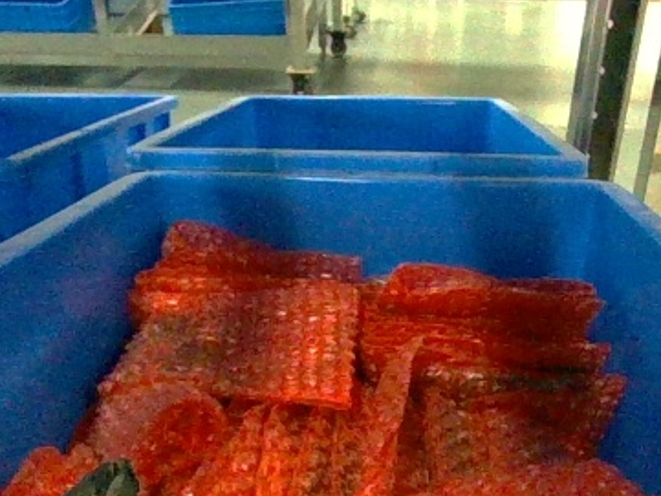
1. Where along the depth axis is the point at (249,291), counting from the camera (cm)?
48.1 centimetres
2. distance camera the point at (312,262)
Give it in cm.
50.1 centimetres
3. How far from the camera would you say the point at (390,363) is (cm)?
40.1 centimetres
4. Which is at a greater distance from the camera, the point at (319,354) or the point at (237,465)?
The point at (319,354)
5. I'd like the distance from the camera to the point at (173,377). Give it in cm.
39.1 centimetres
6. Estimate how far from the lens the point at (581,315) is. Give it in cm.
44.2 centimetres
